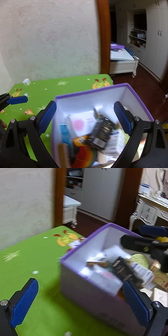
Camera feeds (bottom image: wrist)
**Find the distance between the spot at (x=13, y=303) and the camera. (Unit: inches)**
2.5 inches.

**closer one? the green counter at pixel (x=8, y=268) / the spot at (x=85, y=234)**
The green counter at pixel (x=8, y=268).

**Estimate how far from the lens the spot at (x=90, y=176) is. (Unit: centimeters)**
188.9 centimeters.

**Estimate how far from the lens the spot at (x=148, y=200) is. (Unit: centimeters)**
129.1 centimeters.

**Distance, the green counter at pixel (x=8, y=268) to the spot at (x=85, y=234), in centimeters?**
148.2 centimeters.

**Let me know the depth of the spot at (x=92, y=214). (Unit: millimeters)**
2351 millimeters.

